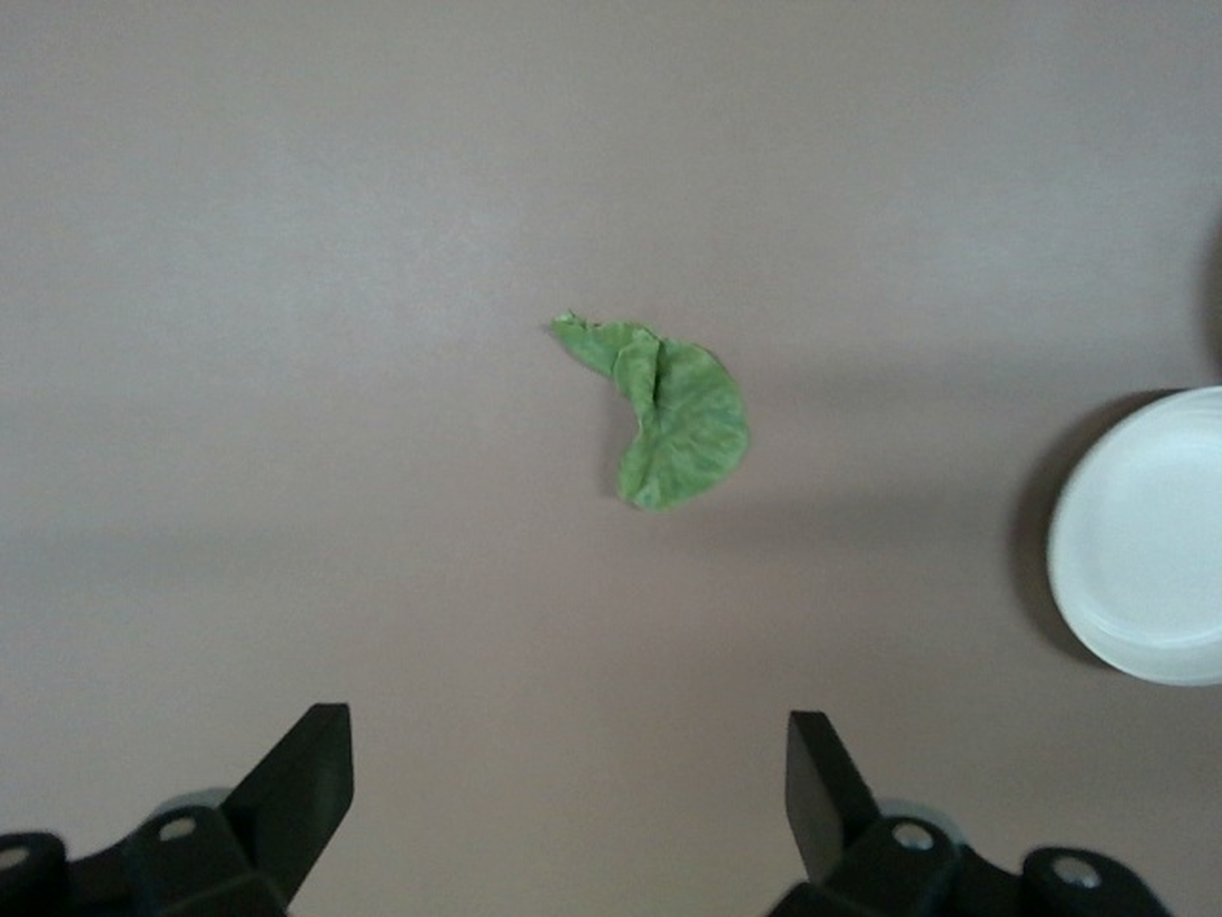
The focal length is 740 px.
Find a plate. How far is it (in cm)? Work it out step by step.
Location: (1135, 535)
Endpoints: (1135, 413), (1135, 675)
Span in the image = 675 - 413 = 262 px
True span ≈ 17.8 cm
Depth = focal length · true span / span in the image = 740 · 17.8 / 262 = 50.3 cm
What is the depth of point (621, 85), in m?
0.44
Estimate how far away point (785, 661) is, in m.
0.51
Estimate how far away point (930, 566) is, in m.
0.50
